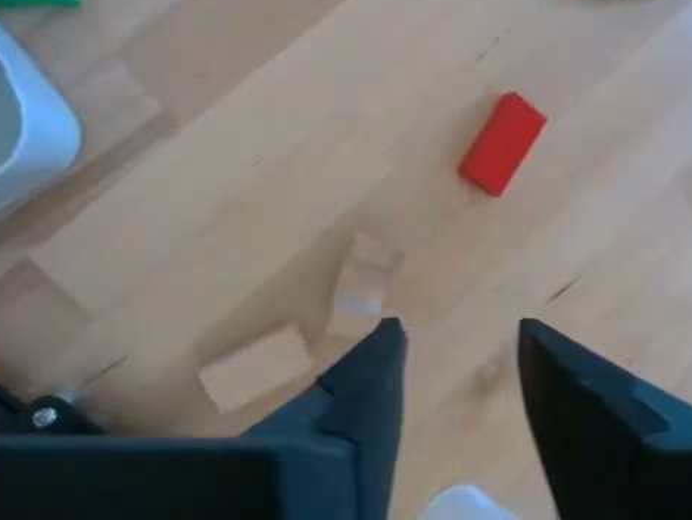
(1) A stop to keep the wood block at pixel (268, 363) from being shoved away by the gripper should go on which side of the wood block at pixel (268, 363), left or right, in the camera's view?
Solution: left
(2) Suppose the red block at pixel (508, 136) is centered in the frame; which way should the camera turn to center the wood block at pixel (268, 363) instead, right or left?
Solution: left
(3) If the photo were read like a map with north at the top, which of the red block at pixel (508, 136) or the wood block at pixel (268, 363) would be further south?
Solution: the wood block
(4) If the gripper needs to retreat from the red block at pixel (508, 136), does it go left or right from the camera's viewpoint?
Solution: left
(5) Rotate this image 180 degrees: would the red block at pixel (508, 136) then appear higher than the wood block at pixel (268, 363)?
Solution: no
